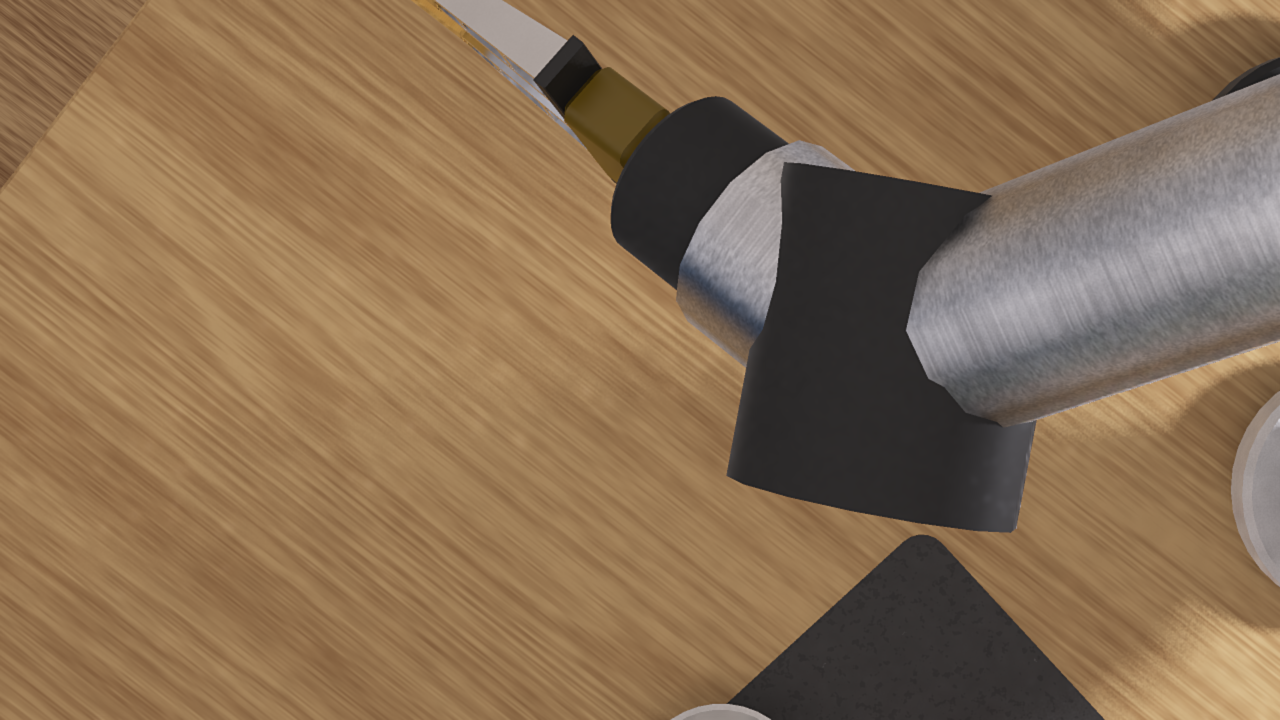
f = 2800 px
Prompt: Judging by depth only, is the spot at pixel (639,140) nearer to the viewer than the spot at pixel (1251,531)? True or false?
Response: True.

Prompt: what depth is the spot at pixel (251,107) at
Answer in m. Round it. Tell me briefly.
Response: Somewhere near 1.4 m.

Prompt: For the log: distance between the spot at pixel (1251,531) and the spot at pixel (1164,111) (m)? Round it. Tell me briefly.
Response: Close to 0.2 m.

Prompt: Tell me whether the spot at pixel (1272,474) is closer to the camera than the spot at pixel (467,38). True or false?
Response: False.

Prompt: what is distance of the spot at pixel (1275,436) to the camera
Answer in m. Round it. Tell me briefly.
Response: The camera is 1.4 m from the spot at pixel (1275,436).

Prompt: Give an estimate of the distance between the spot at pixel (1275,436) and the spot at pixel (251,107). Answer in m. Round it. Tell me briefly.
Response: About 0.5 m, straight-line.

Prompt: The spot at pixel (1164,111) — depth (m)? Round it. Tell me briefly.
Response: Approximately 1.4 m.

